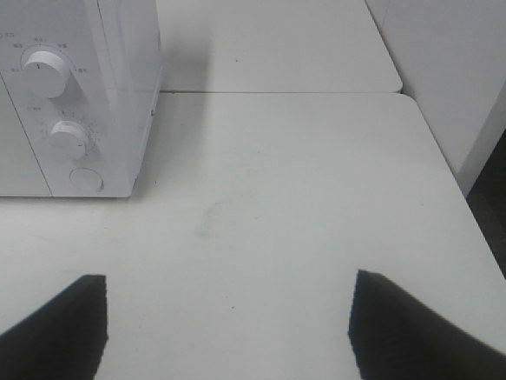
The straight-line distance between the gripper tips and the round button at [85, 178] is 40 cm.
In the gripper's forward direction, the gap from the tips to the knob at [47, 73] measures 29 cm.
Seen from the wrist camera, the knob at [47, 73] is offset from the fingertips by 15 cm to the left.
